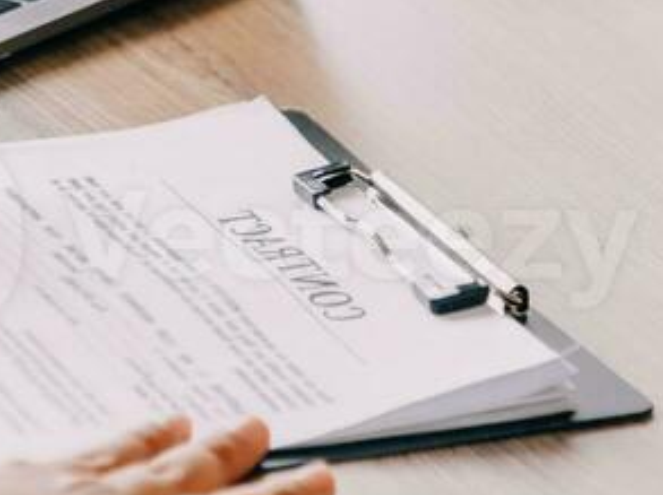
- Between the metal binder clip seen at (412,240) and the clipboard seen at (474,279), how far is it, in millimetres?
= 24
- At what distance from the camera does the metal binder clip seen at (412,240) appear, in millimetres?
= 969
